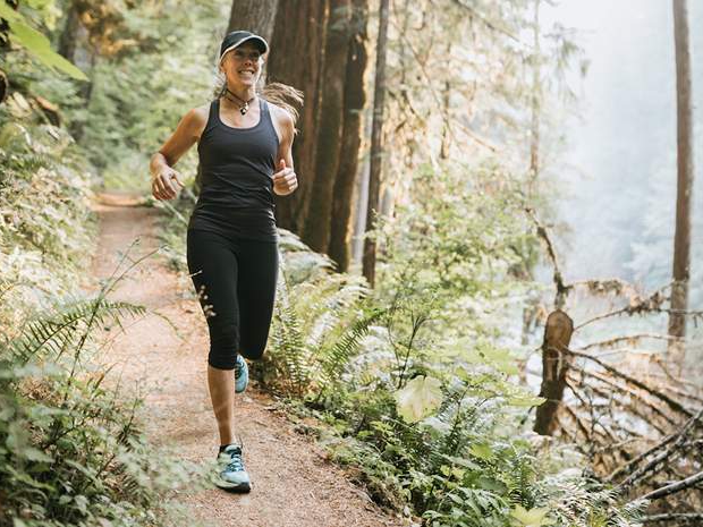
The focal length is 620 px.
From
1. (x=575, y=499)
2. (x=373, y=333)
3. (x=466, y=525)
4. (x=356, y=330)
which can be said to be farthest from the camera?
(x=373, y=333)

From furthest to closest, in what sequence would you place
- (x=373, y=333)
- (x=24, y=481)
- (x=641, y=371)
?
1. (x=641, y=371)
2. (x=373, y=333)
3. (x=24, y=481)

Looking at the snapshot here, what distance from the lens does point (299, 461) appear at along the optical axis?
13.5ft

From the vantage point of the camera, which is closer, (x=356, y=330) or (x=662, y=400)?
(x=356, y=330)

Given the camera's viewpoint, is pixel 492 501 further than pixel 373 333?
No

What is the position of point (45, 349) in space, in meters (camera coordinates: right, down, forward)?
(-1.49, 0.42, 3.05)

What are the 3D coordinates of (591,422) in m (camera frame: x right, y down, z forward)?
(2.53, 1.68, 6.55)

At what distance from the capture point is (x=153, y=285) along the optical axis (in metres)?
8.21

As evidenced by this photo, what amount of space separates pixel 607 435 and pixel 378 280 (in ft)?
19.9

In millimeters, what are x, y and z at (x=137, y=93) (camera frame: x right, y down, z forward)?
(-7711, -6139, 22571)

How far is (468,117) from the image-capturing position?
12.6 m

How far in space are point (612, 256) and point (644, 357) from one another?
168 ft

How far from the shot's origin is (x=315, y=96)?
9.56 metres

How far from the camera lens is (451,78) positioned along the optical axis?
1205 centimetres

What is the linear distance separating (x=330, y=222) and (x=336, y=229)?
16 centimetres

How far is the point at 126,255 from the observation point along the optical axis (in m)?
3.05

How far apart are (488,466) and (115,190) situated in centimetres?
1684

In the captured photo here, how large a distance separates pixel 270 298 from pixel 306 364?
1711mm

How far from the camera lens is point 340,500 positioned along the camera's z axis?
12.2ft

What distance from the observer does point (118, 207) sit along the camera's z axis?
563 inches

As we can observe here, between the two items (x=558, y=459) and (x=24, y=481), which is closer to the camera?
(x=24, y=481)

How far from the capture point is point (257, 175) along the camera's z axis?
3606mm

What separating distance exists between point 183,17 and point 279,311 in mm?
15732
